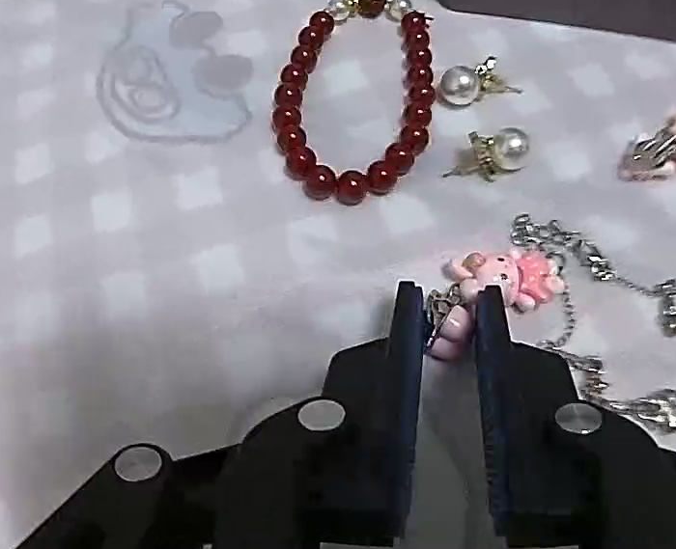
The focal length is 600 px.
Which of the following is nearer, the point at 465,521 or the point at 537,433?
the point at 537,433

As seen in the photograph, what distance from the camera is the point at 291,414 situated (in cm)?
8.6

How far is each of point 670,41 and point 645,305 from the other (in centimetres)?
10.6

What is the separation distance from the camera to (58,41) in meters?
0.176

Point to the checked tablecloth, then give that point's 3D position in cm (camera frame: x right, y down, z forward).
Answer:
(62, 267), at (-7.1, 0.1, 14.1)

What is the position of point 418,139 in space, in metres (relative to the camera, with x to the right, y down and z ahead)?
(0.021, -0.035, 0.150)

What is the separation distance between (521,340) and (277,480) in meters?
0.076

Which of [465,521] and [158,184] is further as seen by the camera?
[158,184]

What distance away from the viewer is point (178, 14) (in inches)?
7.09

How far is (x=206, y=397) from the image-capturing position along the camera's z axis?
0.127 m

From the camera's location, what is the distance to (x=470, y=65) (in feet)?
0.549

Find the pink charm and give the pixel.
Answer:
(513,279)

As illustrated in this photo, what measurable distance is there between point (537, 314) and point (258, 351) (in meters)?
0.064

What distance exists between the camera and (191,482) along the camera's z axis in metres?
0.081

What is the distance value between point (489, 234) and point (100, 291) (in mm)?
97

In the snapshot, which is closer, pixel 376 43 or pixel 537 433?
pixel 537 433

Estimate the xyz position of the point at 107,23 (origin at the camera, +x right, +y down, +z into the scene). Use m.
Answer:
(-0.082, -0.080, 0.179)

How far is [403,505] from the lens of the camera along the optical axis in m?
0.077

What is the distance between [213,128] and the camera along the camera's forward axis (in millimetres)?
159
